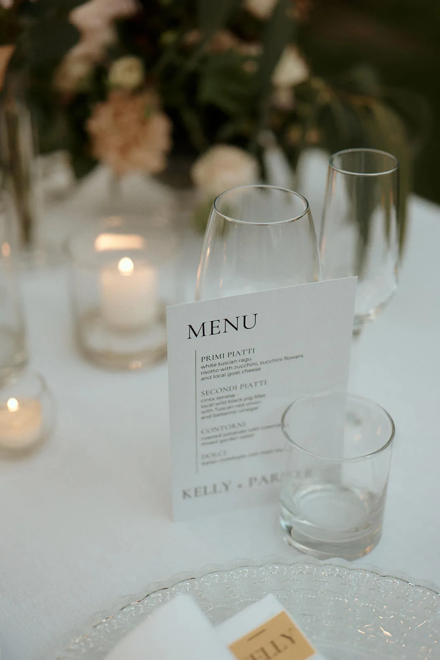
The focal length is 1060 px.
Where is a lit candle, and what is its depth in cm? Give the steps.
Pixel: (128, 294)
Edges: (127, 257), (130, 329)
Size in the image = √((130 - 127)² + (329 - 257)²) = 72 px
Real size ≈ 6.5 cm
Depth = focal length · real size / size in the image = 1060 · 6.5 / 72 = 95.7 cm
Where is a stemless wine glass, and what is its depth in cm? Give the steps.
Pixel: (361, 227)
Edges: (359, 148), (360, 331)
Size in the image = √((360 - 359)² + (331 - 148)²) = 183 px
Real size ≈ 13.6 cm
Depth = focal length · real size / size in the image = 1060 · 13.6 / 183 = 78.8 cm
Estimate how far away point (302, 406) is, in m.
0.742
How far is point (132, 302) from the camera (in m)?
0.950
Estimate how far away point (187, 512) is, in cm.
75.6
